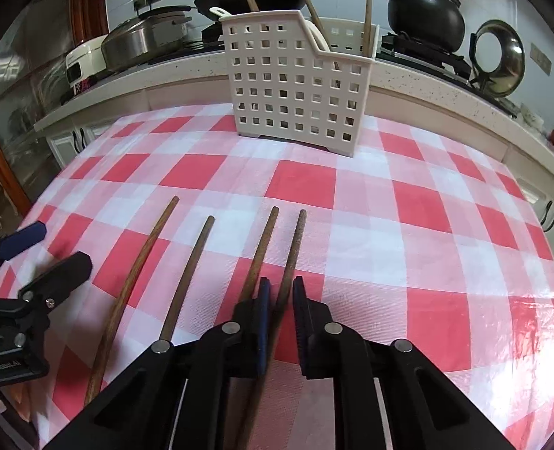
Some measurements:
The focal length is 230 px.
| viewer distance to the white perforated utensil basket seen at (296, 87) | 19 cm. |
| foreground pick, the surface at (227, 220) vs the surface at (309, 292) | The surface at (309, 292). |
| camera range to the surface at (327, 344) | 7 cm. |
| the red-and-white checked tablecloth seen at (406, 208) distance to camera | 17 cm. |
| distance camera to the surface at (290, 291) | 13 cm. |
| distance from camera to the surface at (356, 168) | 21 cm. |
